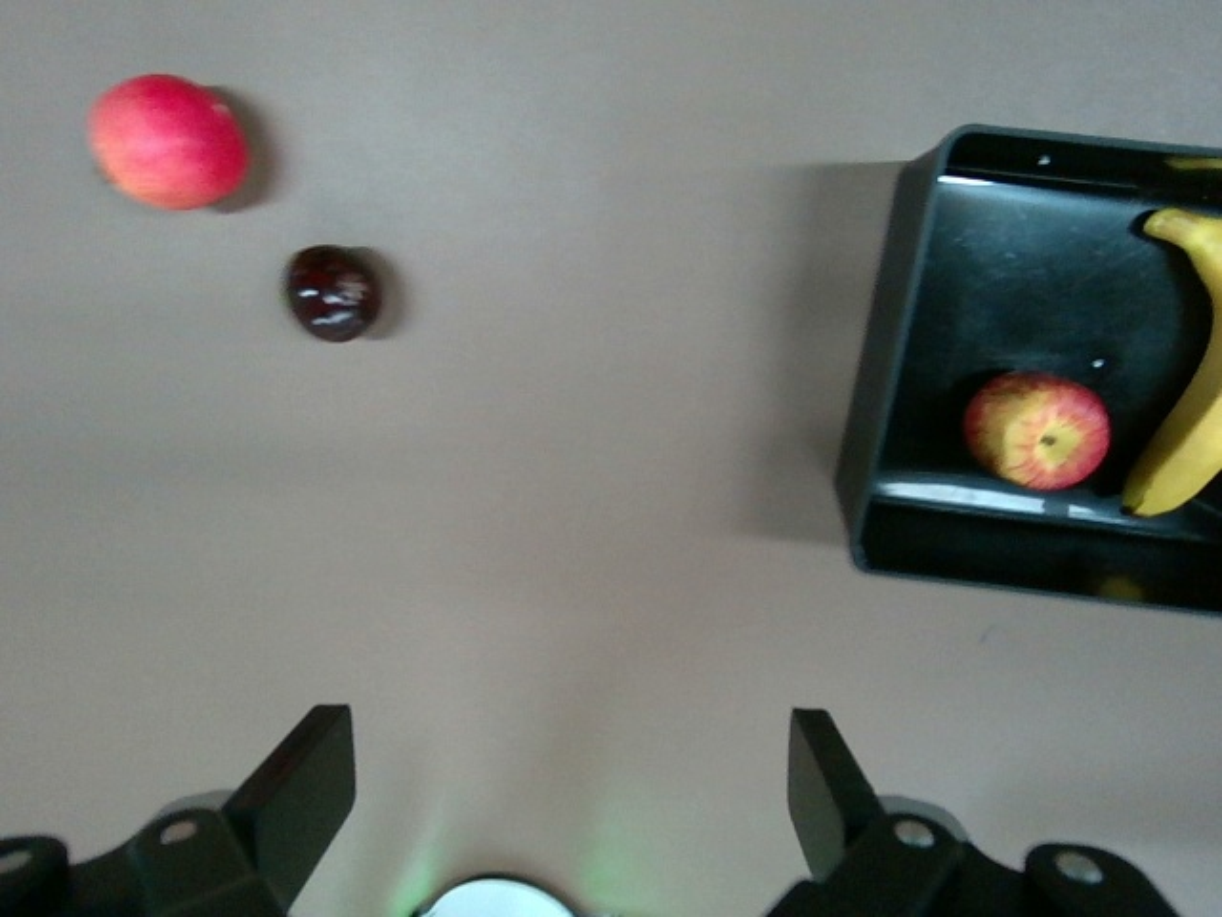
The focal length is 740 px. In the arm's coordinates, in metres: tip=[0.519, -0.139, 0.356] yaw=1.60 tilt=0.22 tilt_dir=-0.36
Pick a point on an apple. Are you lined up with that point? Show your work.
Apple: pixel (1039, 428)
Where the gripper would land: (646, 403)
Error right in the image: about 0.231 m
Error up in the image: about 0.000 m
Image right, in the arm's axes = (cos(yaw), sin(yaw)) = (cos(1.60), sin(1.60)) = (-0.029, 1.000)
Image up, in the arm's axes = (-sin(yaw), cos(yaw)) = (-1.000, -0.029)
Move = error right * image right + error up * image up = 0.231 * (-0.029, 1.000) + 0.000 * (-1.000, -0.029) = (-0.007, 0.231) m
Target = tip + move = (0.519, -0.139) + (-0.007, 0.231) = (0.512, 0.092) m
Distance to move = sqrt((-0.007)^2 + 0.231^2) = 0.231 m
Lined up (within 0.02 m)? 0.231 >= 0.02, so no
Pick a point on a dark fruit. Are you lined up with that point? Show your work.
Dark fruit: pixel (333, 295)
Where the gripper would land: (646, 403)
Error right in the image: about -0.190 m
Error up in the image: about 0.080 m
Image right, in the arm's axes = (cos(yaw), sin(yaw)) = (cos(1.60), sin(1.60)) = (-0.029, 1.000)
Image up, in the arm's axes = (-sin(yaw), cos(yaw)) = (-1.000, -0.029)
Move = error right * image right + error up * image up = -0.190 * (-0.029, 1.000) + 0.080 * (-1.000, -0.029) = (-0.074, -0.192) m
Target = tip + move = (0.519, -0.139) + (-0.074, -0.192) = (0.445, -0.331) m
Distance to move = sqrt((-0.074)^2 + (-0.192)^2) = 0.206 m
Lined up (within 0.02 m)? 0.206 >= 0.02, so no
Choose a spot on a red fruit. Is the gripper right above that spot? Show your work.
Red fruit: pixel (167, 140)
Where the gripper would land: (646, 403)
Error right in the image: about -0.270 m
Error up in the image: about 0.169 m
Image right, in the arm's axes = (cos(yaw), sin(yaw)) = (cos(1.60), sin(1.60)) = (-0.029, 1.000)
Image up, in the arm's axes = (-sin(yaw), cos(yaw)) = (-1.000, -0.029)
Move = error right * image right + error up * image up = -0.270 * (-0.029, 1.000) + 0.169 * (-1.000, -0.029) = (-0.161, -0.275) m
Target = tip + move = (0.519, -0.139) + (-0.161, -0.275) = (0.358, -0.414) m
Distance to move = sqrt((-0.161)^2 + (-0.275)^2) = 0.319 m
Lined up (within 0.02 m)? 0.319 >= 0.02, so no
